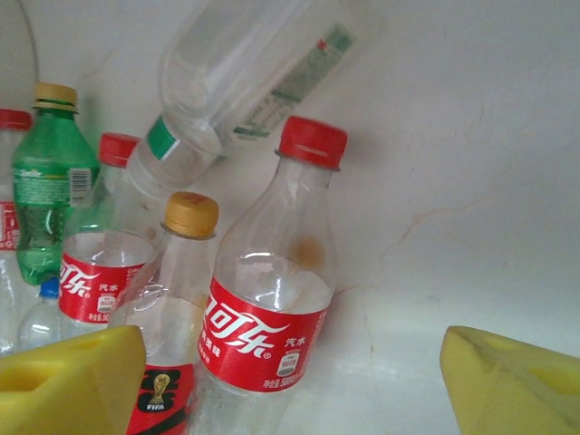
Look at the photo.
[request] How far is the spot at pixel (233, 274) from where the picture was taken? [centimeters]
[reply] 16.6 cm
[request] Is it the spot at pixel (456, 90) or the spot at pixel (120, 241) that's closer to the camera?
[reply] the spot at pixel (456, 90)
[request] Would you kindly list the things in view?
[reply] Clear bottles, a green bottle, yellow gripper fingers, pale surface
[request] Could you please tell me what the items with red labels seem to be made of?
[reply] Clear plastic
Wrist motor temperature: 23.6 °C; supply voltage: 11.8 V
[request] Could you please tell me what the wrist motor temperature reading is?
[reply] The wrist motor temperature reads 23.6 °C.
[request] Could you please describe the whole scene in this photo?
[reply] Several apparently empty drink bottles are crowded together on the left side of a pale, smooth surface. Most are clear with red labels, one is green, and a clear one lies tilted at the top. Two yellow gripper fingers reach in from the lower left and lower right edges.
[request] Is the distance from the camera to the yellow-capped bottle at pixel (177, 299) greater than the distance to the spot at pixel (54, 157)?
[reply] no
[request] Camera-to-red-capped bottle at pixel (272, 308) range? [centimeters]
[reply] 15.8 cm
